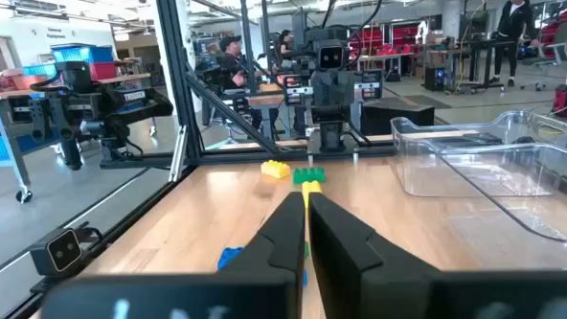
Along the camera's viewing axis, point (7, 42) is fourteen feet out.
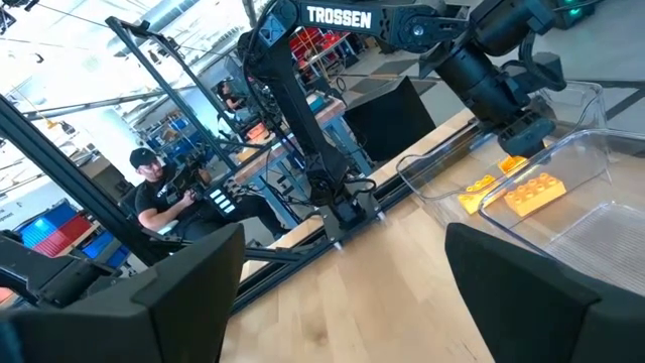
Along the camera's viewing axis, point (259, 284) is two feet out.
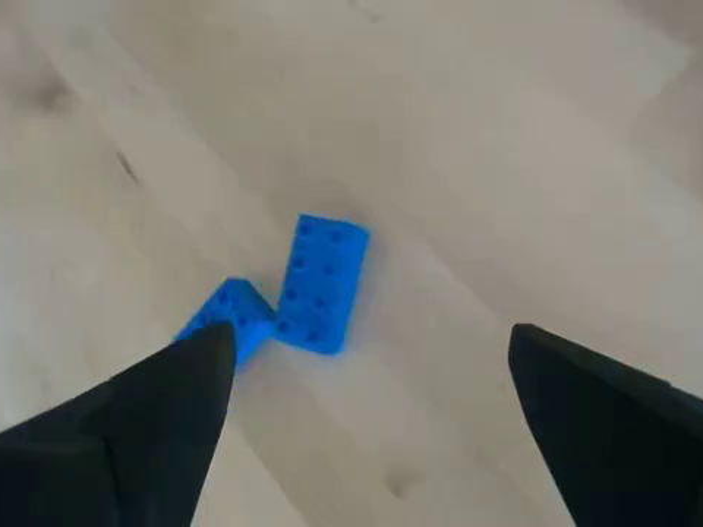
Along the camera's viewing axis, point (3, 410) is one foot out.
